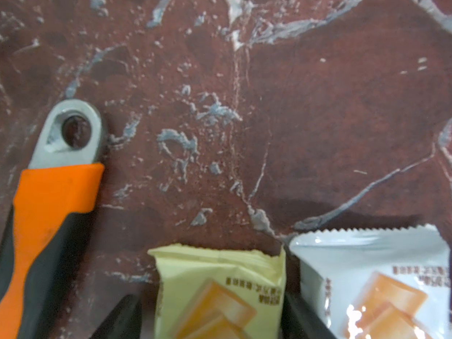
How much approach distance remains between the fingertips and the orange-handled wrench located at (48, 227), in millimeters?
8 millimeters.
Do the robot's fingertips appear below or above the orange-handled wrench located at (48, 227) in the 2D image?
Below.
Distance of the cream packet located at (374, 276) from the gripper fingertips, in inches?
2.3 inches.
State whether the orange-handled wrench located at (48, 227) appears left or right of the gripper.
Left.
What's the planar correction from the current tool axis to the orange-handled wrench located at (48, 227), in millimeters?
Left by 60 millimeters, then up by 28 millimeters.
